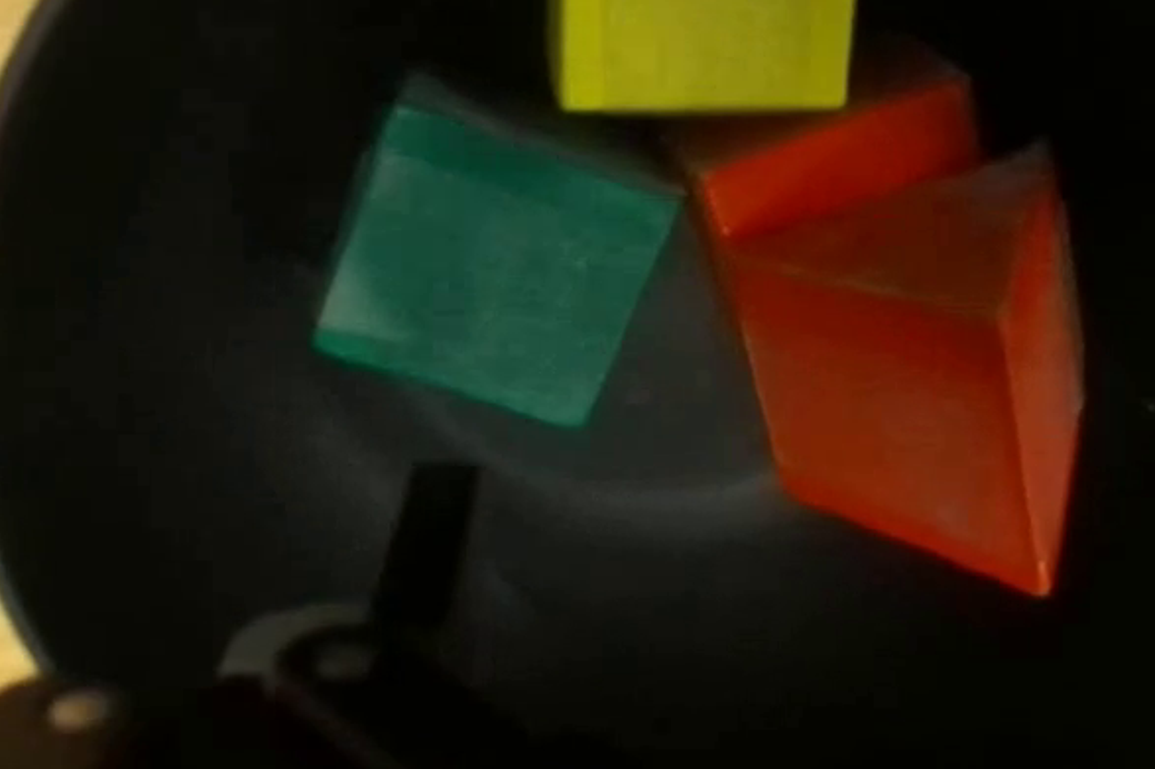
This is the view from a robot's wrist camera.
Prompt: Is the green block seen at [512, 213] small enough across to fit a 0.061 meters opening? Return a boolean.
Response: True

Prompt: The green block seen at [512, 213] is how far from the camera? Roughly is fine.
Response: 0.19 meters.

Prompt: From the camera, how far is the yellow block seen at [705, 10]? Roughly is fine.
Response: 0.18 meters.

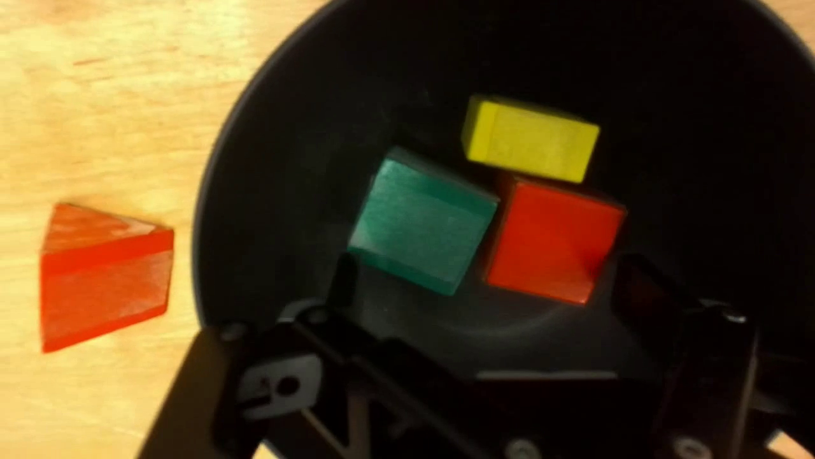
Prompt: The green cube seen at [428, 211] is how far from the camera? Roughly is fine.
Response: 0.15 meters.

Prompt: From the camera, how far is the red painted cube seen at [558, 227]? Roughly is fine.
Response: 0.15 meters.

